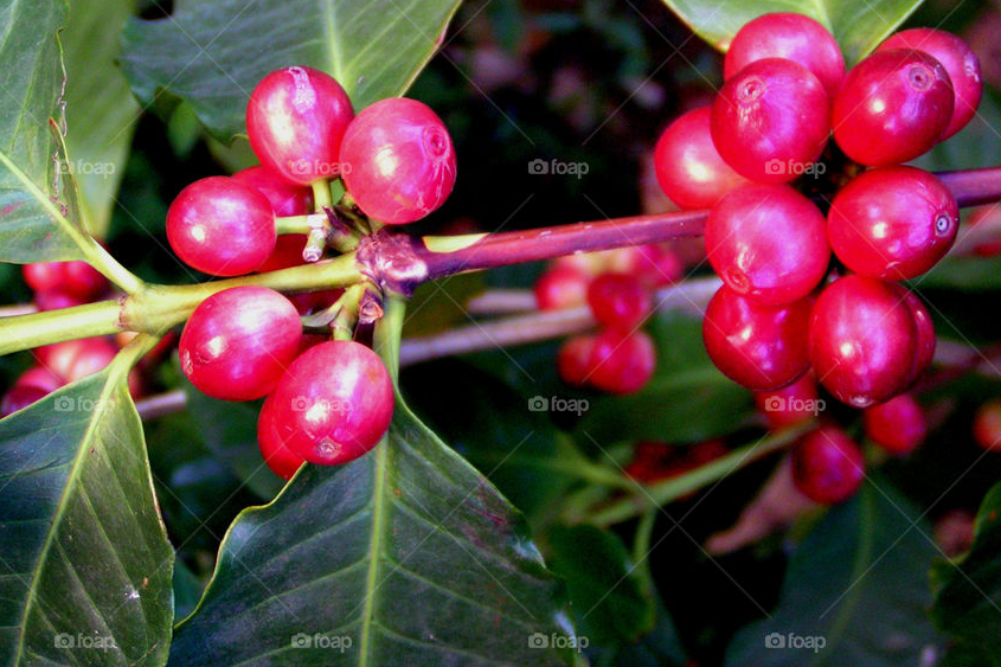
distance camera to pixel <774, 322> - 5.1 inches
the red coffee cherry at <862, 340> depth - 4.8 inches
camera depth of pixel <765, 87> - 4.8 inches
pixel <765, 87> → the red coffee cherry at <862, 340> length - 1.1 inches
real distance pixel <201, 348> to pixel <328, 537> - 1.2 inches
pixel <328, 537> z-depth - 5.3 inches
